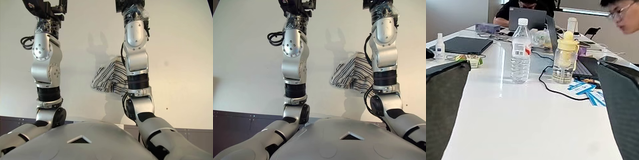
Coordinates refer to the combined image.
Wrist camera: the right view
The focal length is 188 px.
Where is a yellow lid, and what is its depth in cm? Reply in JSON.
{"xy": [568, 45], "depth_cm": 68.2}
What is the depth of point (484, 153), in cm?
34.8
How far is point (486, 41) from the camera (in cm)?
120.6
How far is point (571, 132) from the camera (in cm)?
43.4
